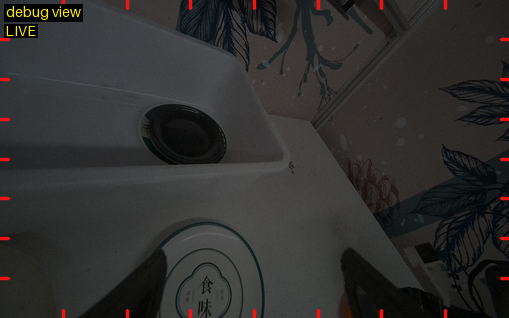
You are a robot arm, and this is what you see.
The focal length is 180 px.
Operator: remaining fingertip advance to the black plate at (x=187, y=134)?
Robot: 0.305 m
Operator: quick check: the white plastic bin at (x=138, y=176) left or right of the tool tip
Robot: Left
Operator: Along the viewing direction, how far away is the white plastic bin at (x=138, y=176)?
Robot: 0.164 m
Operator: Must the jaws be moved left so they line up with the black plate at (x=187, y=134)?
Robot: Yes
